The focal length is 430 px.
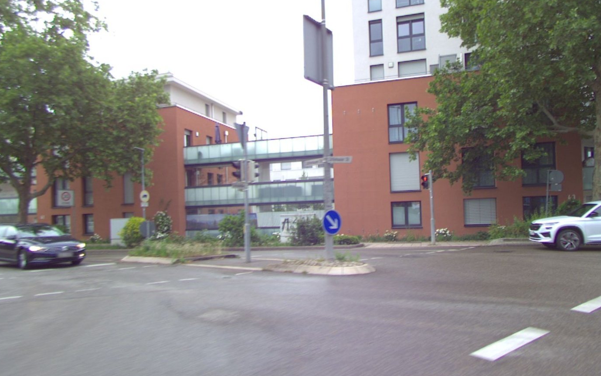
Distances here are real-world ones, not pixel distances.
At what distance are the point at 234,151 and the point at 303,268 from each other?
20.5m

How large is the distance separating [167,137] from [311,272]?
2314 centimetres

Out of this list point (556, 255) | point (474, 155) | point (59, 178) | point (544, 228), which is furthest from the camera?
point (59, 178)

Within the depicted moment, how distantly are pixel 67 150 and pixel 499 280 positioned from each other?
90.1 feet

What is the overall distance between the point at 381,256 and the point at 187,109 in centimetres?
2263

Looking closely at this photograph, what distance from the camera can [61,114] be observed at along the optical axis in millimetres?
22927

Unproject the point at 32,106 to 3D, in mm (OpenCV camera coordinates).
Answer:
(-12342, -3612, 20083)

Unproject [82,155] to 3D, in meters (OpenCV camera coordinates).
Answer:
(-13.01, -1.84, 25.98)

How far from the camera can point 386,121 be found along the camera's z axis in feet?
85.9

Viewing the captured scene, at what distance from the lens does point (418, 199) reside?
1013 inches

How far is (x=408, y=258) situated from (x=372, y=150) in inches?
565

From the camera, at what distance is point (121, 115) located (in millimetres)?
23220

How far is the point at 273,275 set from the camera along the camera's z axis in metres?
10.00

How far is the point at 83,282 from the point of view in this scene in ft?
32.3

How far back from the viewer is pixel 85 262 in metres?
15.1

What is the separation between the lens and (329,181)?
91.5 feet

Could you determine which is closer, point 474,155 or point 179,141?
point 474,155

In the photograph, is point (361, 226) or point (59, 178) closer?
point (361, 226)

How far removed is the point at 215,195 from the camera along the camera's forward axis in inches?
1189

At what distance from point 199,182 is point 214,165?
218 cm

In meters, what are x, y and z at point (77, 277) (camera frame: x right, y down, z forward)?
(-5.76, 2.22, 11.14)

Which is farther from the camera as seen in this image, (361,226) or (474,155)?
(361,226)

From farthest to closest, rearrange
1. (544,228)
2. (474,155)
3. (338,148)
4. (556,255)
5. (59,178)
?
1. (59,178)
2. (338,148)
3. (474,155)
4. (544,228)
5. (556,255)
